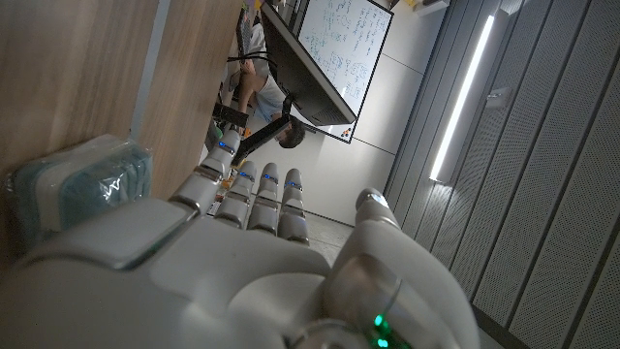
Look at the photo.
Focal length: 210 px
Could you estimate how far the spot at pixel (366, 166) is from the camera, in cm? It's 226.0 cm away.
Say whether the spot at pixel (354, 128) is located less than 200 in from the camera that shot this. yep
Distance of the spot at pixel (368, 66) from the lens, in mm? About 1913 mm.
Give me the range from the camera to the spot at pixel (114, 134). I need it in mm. 200 mm or so.
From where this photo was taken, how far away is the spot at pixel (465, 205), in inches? Estimated at 57.8 in.
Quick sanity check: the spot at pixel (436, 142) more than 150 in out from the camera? nope
